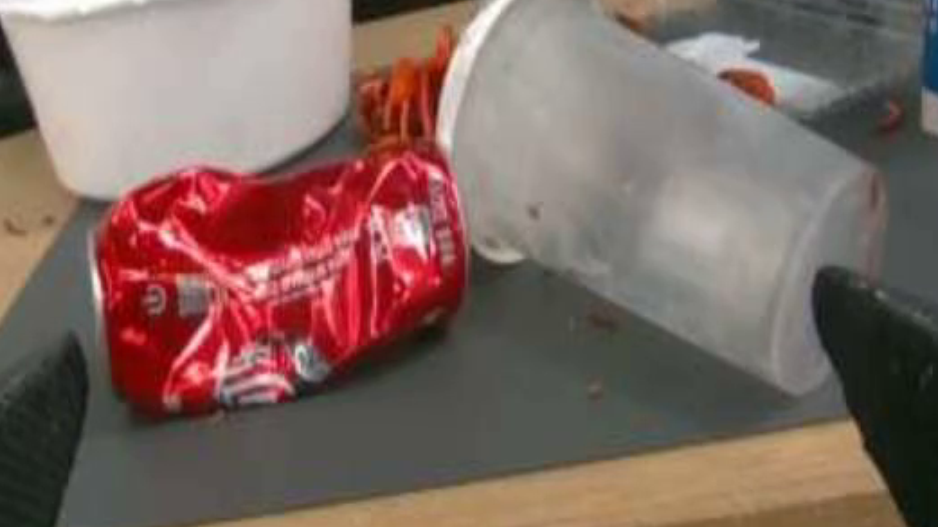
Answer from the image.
(1) I'd like the real length of the crushed red can, please. (in cm) A rough figure will do.
Solution: approximately 13 cm
(2) Estimate how far from the lens the crushed red can is. (in cm) A rough figure will do.
Solution: approximately 32 cm
